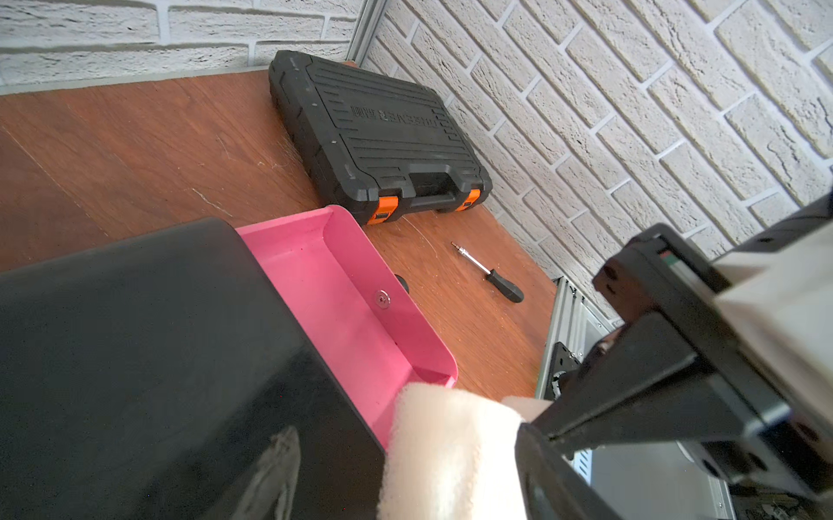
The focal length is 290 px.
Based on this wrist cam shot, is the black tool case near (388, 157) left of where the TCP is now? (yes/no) yes
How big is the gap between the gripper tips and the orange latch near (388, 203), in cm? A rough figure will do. 36 cm
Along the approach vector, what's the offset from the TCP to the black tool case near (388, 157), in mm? 406 mm
